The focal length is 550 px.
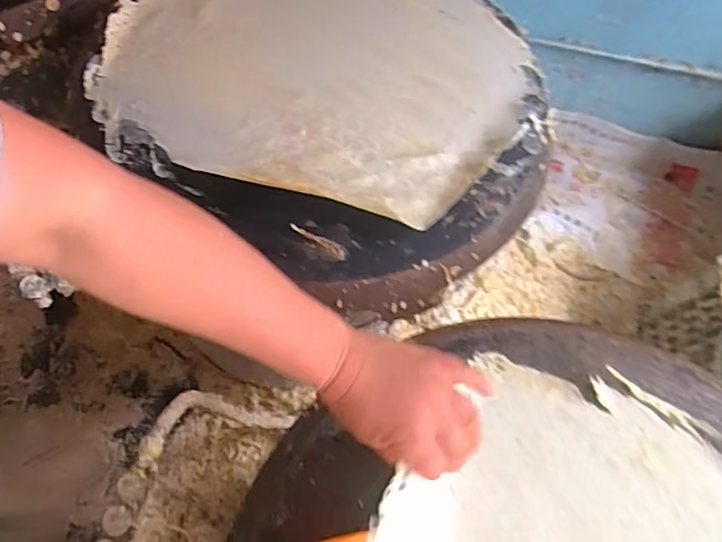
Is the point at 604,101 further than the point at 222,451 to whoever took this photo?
Yes

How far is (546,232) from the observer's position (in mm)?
1575

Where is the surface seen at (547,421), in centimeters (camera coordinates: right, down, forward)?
(17.1, 13.8, 57.9)

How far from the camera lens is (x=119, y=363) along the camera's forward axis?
4.137ft

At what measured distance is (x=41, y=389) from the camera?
1205 mm

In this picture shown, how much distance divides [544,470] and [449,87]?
1.498 ft

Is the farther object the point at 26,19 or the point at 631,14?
the point at 631,14

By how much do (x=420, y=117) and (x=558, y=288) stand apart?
3.230ft

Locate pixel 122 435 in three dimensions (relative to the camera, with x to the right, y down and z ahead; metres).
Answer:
(-0.541, 0.368, 1.213)

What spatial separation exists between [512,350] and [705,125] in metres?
1.402

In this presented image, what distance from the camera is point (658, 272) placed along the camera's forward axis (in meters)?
1.616

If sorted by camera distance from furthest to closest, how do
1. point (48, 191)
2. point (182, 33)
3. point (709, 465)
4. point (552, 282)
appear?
point (552, 282)
point (182, 33)
point (709, 465)
point (48, 191)

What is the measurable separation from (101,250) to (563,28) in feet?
4.742

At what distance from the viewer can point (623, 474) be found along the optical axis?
56.7 centimetres

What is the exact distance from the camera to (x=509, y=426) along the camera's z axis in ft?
1.882

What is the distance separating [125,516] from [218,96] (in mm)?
487

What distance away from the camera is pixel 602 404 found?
594mm

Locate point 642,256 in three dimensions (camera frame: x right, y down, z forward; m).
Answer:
(0.745, -0.054, 1.633)

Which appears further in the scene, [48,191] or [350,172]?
[350,172]

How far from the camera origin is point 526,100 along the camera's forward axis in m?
0.760

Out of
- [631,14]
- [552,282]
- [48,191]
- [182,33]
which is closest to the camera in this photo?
[48,191]

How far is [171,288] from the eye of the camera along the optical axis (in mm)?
330

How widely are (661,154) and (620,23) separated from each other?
0.499 meters
